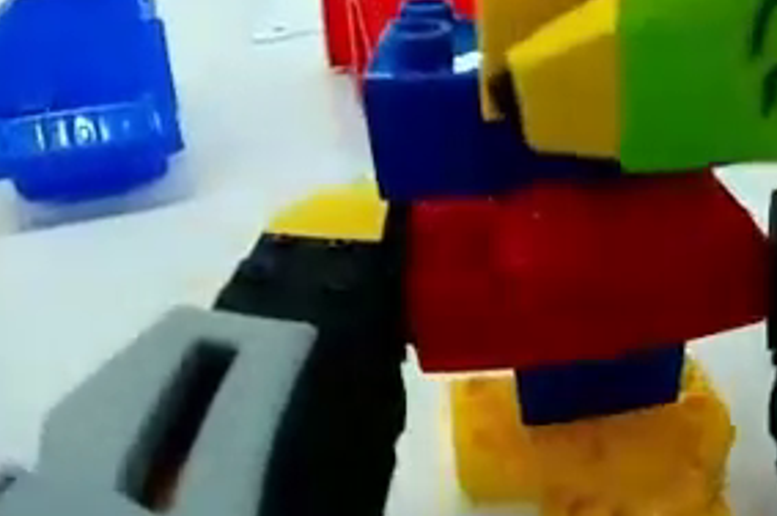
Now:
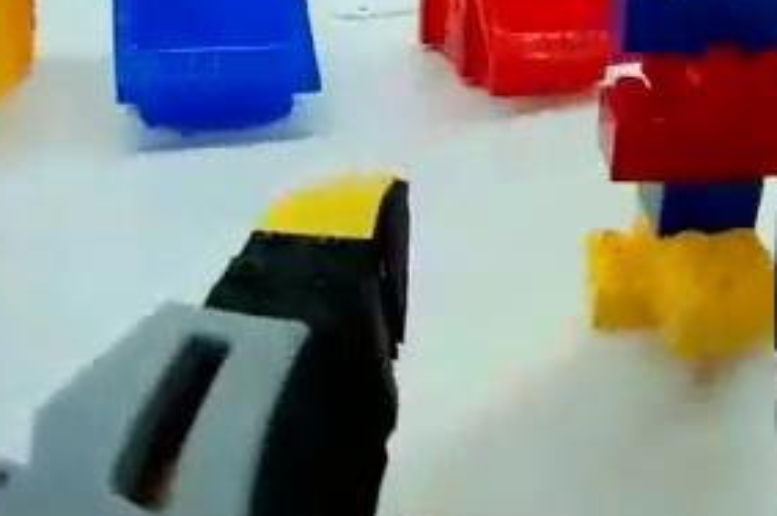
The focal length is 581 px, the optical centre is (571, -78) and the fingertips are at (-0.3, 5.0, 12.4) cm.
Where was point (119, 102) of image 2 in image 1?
out of view
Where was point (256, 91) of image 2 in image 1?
[122, 156]
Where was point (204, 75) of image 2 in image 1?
[65, 143]
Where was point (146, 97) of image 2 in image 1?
[14, 171]
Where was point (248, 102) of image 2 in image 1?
[116, 168]
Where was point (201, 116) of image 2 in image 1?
[73, 187]
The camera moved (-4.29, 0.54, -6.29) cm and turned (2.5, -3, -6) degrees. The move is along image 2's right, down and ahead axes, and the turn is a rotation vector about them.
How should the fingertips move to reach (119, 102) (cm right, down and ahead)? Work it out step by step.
Same point in image 1: out of view, so can't triangulate
Depth: about 20.7 cm
Right of the camera: about -21.9 cm
Down from the camera: about 8.7 cm
Offset = (right, down, depth) - fingertips = (-21.9, 8.7, 20.7) - (-0.3, 5.0, 12.4) = (-21.6, 3.7, 8.3) cm
Between the fingers? no
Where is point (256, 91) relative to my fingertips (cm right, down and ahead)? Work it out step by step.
Same point in image 1: (122, 156)
Lens distortion: too large to triangulate
Depth: about 26.3 cm
Right of the camera: about -16.5 cm
Down from the camera: about 8.9 cm
Offset = (right, down, depth) - fingertips = (-16.5, 8.9, 26.3) - (-0.3, 5.0, 12.4) = (-16.2, 3.9, 13.9) cm
Between the fingers? no
